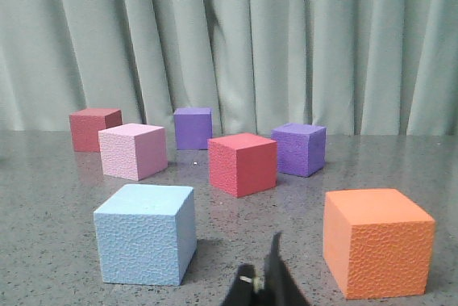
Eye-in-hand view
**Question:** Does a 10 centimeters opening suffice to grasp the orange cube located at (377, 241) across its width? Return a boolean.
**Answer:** true

